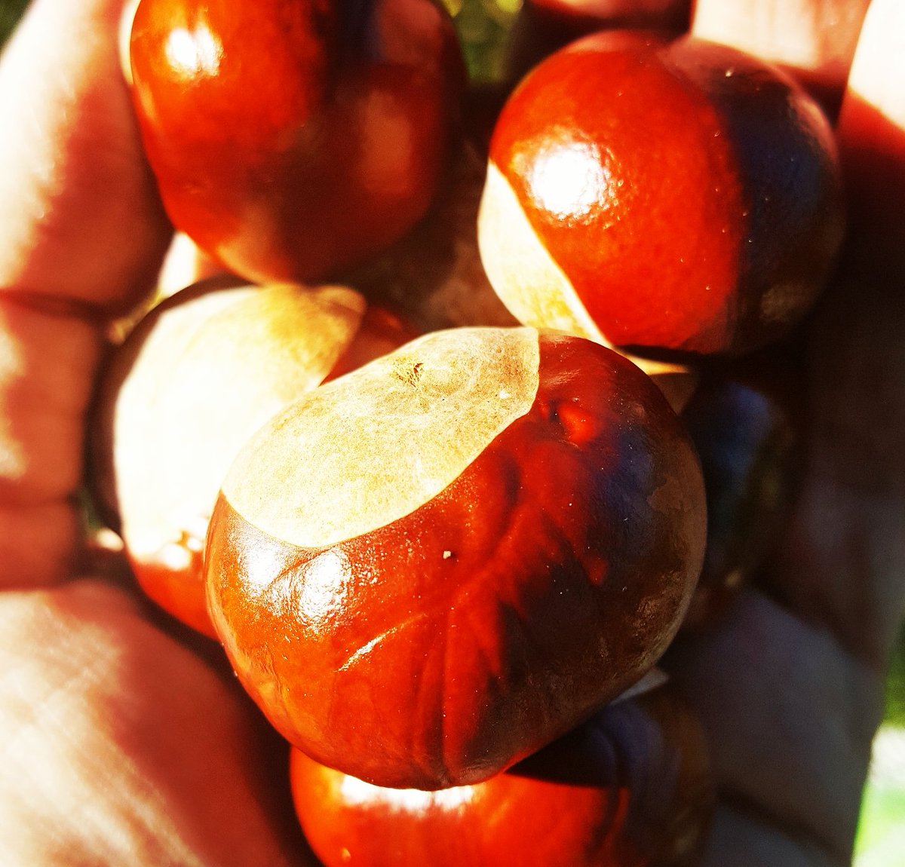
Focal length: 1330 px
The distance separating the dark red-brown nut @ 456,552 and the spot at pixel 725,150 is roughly 3.8 cm.
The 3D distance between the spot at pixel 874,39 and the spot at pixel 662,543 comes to 5.7 cm.
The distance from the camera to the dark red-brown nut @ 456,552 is 8.4 cm.
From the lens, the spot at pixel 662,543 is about 8.8 cm away.
